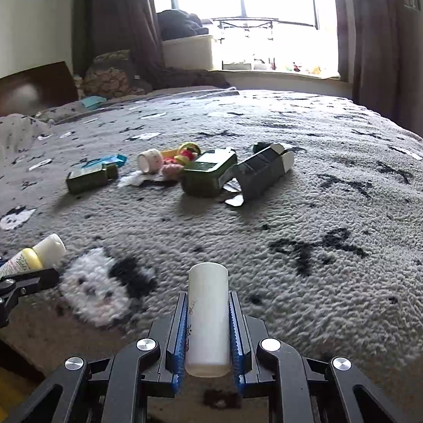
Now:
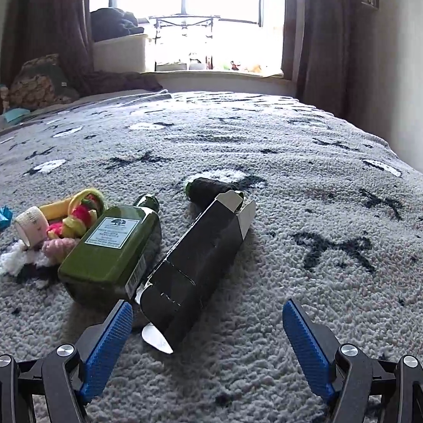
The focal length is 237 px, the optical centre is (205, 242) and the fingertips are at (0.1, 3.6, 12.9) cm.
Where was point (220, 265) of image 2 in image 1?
[270, 181]
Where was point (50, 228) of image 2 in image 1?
[166, 160]
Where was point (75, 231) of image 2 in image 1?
[183, 162]
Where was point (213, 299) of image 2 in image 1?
[264, 193]
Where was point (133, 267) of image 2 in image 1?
[223, 172]
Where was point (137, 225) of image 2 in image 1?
[226, 156]
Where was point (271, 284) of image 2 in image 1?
[298, 190]
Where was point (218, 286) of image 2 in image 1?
[268, 189]
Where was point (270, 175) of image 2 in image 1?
[310, 148]
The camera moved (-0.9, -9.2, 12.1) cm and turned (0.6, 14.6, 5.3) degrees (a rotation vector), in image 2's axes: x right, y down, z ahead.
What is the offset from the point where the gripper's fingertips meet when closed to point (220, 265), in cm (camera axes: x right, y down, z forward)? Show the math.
Same point in image 1: (270, 181)
Lens distortion: too large to triangulate
Estimated depth: about 15.0 cm
Right of the camera = (x - centre x) * depth / focal length = (220 - 205) * 15.0 / 237 = 0.9 cm
Down from the camera = (y - centre y) * depth / focal length = (265 - 242) * 15.0 / 237 = 1.5 cm
Offset = (right, down, depth) - fingertips = (0.9, 1.5, 15.0) - (0.1, 3.6, 12.9) = (0.8, -2.1, 2.1) cm
Is that point where the fingertips would close? no
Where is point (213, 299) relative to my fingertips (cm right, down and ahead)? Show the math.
Same point in image 1: (264, 193)
Lens distortion: small
Corrected for the turn = (264, 193) rotated by (-0.6, -14.6, -5.3) degrees = (198, 195)
Disparity in y = 195 - 299 = -104 px
Pixels from centre = 195 - 242 = -47 px
Depth = (focal length * move down - pixels from centre * move ahead) / disparity = (237 * (-9.2) - (-47) * 12.1) / (-104) = (-2180.4 - (-568.7)) / (-104) = -1611.7 / (-104) = 15.5 cm
Right of the camera = (x - centre x) * depth / focal length = (213 - 205) * 15.5 / 237 = 0.5 cm
Down from the camera = (y - centre y) * depth / focal length = (299 - 242) * 15.5 / 237 = 3.7 cm
Offset = (right, down, depth) - fingertips = (0.5, 3.7, 15.5) - (0.1, 3.6, 12.9) = (0.4, 0.1, 2.6) cm
Is that point where the fingertips would close? no
